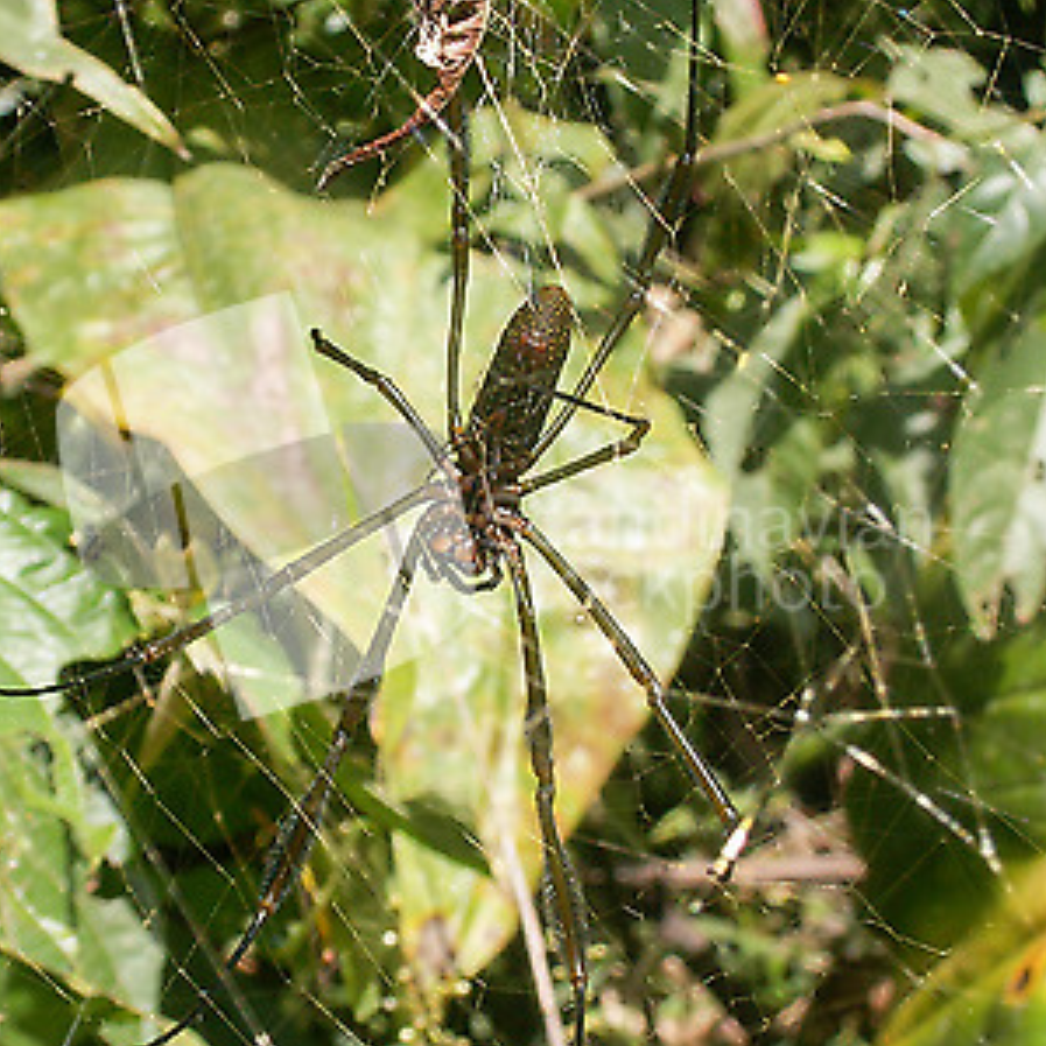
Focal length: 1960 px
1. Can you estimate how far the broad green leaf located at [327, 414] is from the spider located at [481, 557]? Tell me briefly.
~2.9cm
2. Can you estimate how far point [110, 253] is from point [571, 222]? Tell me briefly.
~6.7cm
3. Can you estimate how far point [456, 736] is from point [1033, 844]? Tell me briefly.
~7.9cm
